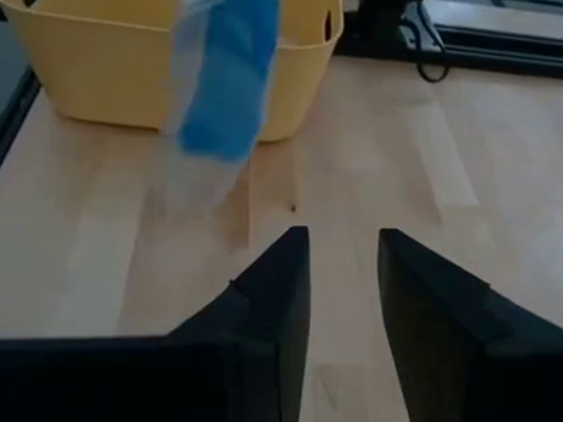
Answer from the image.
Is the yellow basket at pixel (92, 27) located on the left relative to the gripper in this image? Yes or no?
Yes.
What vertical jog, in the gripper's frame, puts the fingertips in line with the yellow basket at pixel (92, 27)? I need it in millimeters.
32 millimeters up.
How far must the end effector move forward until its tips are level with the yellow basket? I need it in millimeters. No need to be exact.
253 millimeters.
